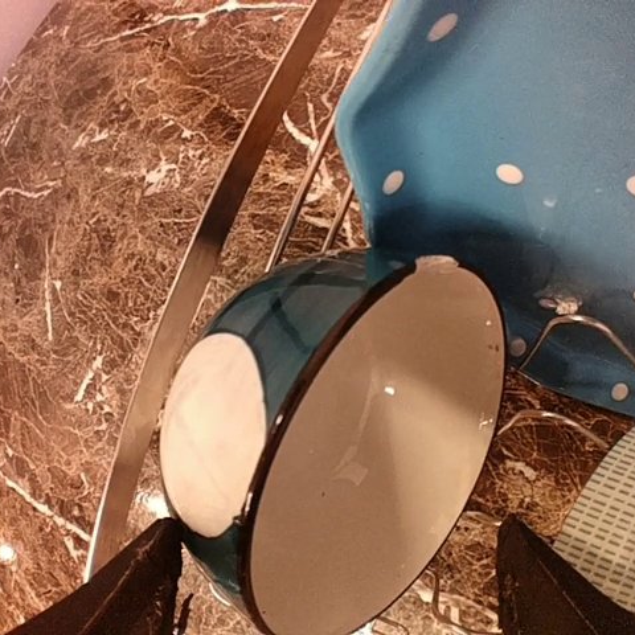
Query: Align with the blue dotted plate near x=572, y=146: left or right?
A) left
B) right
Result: B
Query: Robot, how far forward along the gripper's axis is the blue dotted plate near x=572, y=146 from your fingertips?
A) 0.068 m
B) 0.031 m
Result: B
